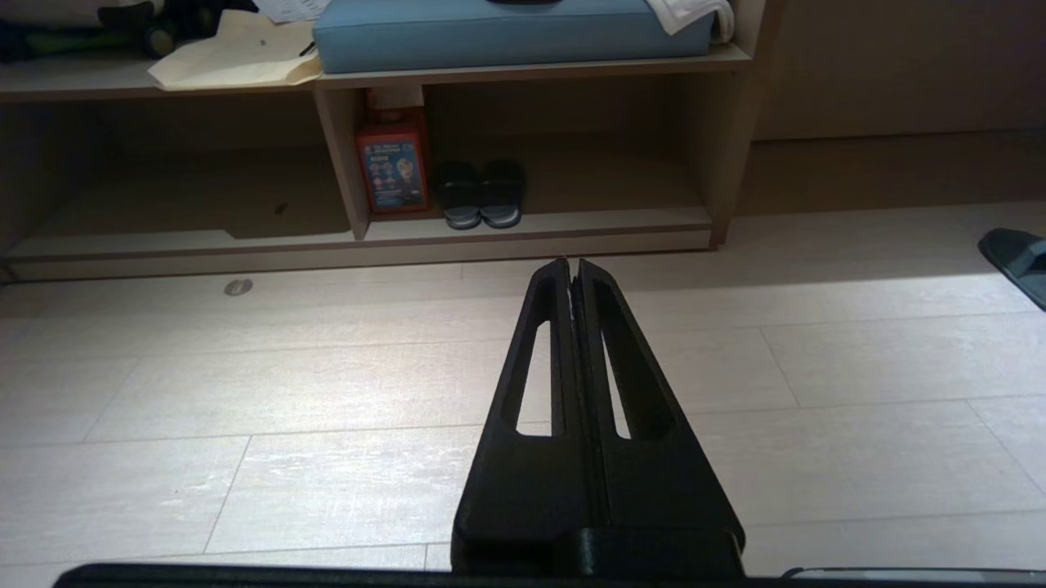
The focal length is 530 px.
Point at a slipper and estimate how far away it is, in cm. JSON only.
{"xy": [455, 174], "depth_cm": 130.8}
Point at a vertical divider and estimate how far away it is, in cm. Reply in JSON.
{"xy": [339, 103], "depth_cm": 103.6}
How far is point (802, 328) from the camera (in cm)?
104.4
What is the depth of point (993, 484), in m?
0.787
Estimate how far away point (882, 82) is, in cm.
151.9
